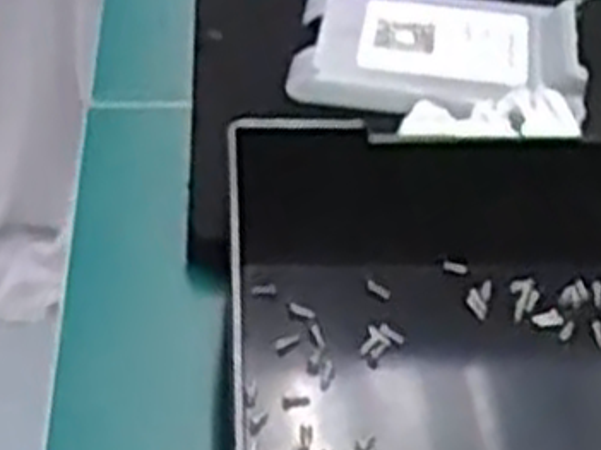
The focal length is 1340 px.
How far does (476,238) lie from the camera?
0.418 m

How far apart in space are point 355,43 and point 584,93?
85 mm

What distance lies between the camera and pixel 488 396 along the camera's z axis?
1.206ft

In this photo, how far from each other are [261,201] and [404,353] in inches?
2.31

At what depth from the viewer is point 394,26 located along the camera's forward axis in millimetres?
491

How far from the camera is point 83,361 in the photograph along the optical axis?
391 mm

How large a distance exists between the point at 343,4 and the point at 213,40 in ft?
0.173

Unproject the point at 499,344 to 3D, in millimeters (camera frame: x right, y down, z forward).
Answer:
(56, 34, 386)

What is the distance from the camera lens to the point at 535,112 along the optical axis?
0.443m

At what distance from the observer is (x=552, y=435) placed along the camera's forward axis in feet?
1.172

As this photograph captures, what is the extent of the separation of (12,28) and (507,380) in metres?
1.273

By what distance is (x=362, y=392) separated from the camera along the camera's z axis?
1.206ft

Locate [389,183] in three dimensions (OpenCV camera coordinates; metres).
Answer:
(0.026, -0.012, 0.395)

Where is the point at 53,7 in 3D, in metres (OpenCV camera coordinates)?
(-0.281, -0.247, 1.502)

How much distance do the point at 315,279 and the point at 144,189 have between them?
0.079 m

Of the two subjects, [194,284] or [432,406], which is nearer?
[432,406]

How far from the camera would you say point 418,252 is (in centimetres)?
41.2

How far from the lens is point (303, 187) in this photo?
386 millimetres
